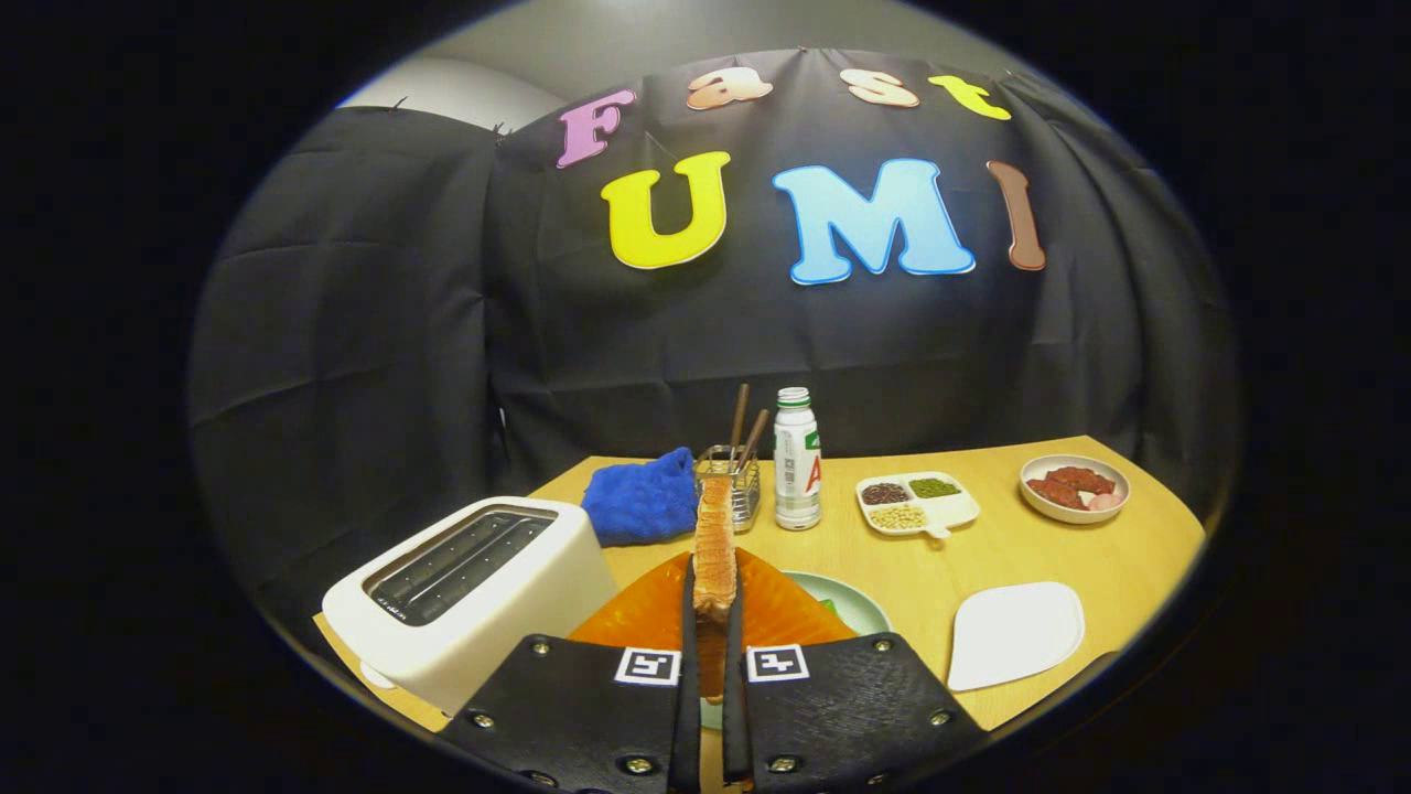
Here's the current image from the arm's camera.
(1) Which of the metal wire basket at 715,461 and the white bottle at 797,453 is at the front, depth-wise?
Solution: the white bottle
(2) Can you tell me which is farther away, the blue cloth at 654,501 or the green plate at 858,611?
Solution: the blue cloth
